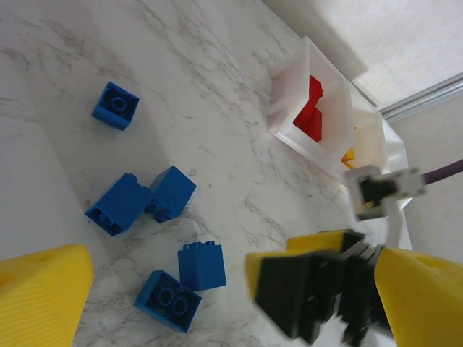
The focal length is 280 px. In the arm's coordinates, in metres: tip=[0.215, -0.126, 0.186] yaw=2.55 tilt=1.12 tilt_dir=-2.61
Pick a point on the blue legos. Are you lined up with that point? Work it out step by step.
Blue legos: at (202, 266)
Spot straight below the gripper: (80, 280)
Error right in the image ≈ 0.092 m
Error up in the image ≈ 0.016 m
Image right, in the arm's axes = (cos(yaw), sin(yaw)) = (cos(2.55), sin(2.55)) = (-0.830, 0.558)
Image up, in the arm's axes = (-sin(yaw), cos(yaw)) = (-0.558, -0.830)
Move = error right × image right + error up × image up = 0.092 × (-0.830, 0.558) + 0.016 × (-0.558, -0.830) = (-0.085, 0.038) m
Goal = tip + move = (0.215, -0.126) + (-0.085, 0.038) = (0.130, -0.088) m
Distance to move = √((-0.085)² + 0.038²) = 0.093 m
Lined up (within 0.02 m)? 0.093 ≥ 0.02, so no
